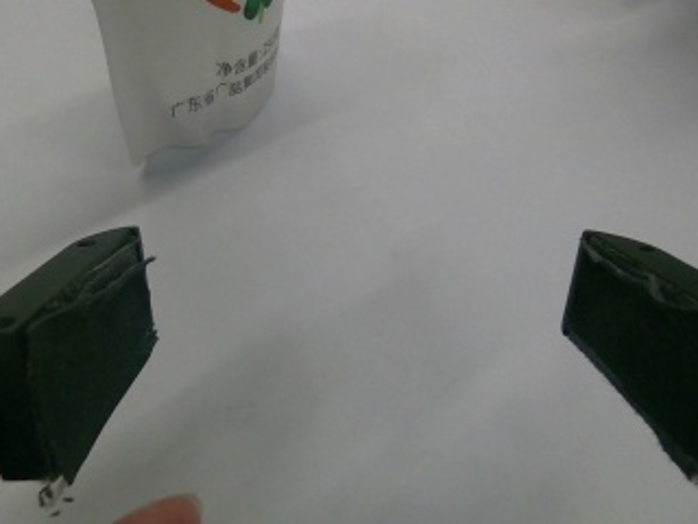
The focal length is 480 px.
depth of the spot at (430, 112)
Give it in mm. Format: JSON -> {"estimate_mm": 208}
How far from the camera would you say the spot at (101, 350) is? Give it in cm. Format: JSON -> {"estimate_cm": 7.6}
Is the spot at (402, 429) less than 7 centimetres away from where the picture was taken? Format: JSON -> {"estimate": false}
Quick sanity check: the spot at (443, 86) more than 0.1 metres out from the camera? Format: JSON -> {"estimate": true}
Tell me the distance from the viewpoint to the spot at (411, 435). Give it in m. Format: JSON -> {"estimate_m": 0.137}
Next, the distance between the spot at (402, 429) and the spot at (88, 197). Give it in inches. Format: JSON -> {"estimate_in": 5.0}
